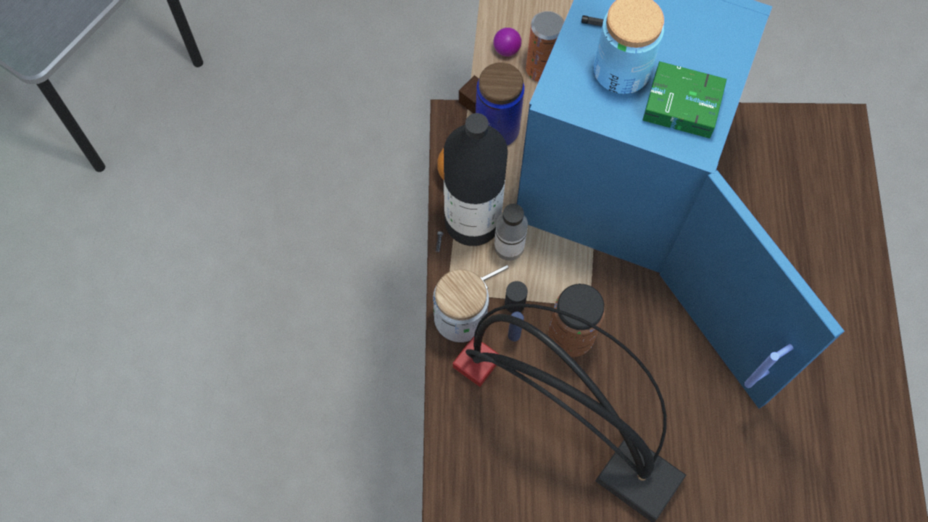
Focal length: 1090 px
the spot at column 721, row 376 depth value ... 1.61 m.
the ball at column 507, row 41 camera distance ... 1.77 m.
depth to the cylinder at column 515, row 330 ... 1.58 m.
